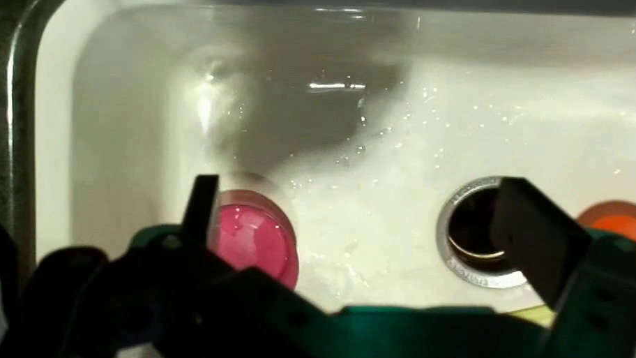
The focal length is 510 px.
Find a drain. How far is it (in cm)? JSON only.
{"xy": [473, 258], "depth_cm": 51.1}
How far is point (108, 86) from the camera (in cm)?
38.5
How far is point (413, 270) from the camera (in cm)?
51.5
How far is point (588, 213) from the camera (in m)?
0.482
